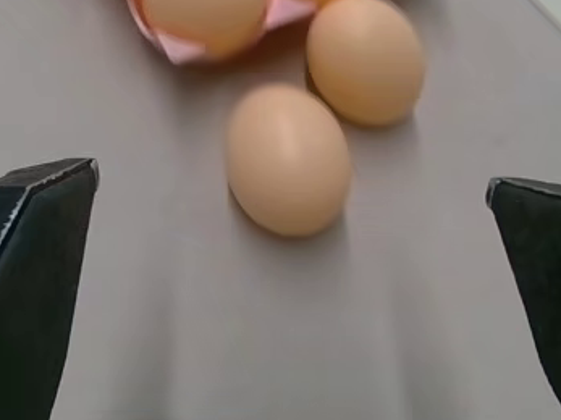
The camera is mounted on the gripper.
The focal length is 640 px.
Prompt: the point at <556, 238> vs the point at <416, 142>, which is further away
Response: point at <416, 142>

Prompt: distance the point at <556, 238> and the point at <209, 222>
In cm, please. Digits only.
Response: 12.7

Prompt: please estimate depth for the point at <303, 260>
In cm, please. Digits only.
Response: 20.1

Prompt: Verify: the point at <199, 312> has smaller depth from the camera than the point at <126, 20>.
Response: yes

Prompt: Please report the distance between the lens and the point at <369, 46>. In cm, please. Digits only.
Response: 21.2

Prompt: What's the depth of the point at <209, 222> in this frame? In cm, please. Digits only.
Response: 19.9

